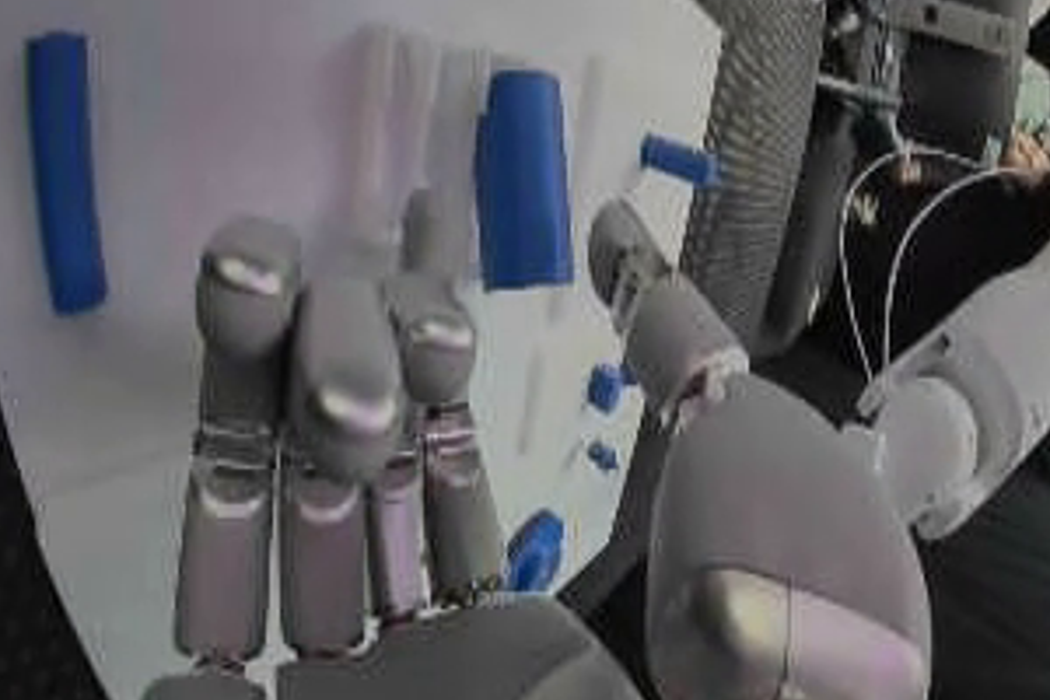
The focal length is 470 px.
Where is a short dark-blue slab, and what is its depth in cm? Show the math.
Position in the image: (523, 176)
Opposite edges: (479, 181), (566, 176)
Span in the image = √((566 - 479)² + (181 - 176)²) = 87 px
Real span ≈ 2.9 cm
Depth = focal length × real span / span in the image = 470 × 2.9 / 87 = 15.7 cm
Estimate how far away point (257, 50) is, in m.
0.11
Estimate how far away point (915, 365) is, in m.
0.31
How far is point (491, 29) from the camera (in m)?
0.16
